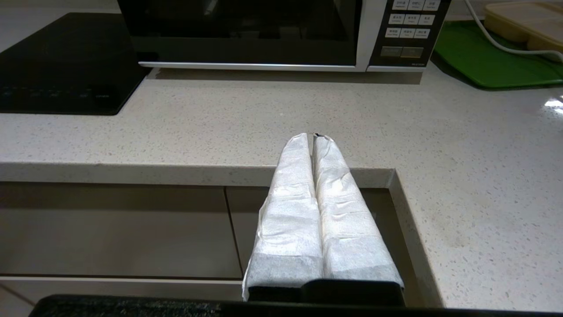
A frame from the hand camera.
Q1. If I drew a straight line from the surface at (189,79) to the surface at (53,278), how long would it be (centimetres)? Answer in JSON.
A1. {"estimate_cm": 52.3}

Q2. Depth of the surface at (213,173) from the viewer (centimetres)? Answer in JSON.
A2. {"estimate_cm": 34.6}

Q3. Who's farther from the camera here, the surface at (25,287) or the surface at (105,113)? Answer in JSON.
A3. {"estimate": "surface at (25,287)"}

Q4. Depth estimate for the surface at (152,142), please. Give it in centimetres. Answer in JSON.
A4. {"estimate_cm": 37.1}

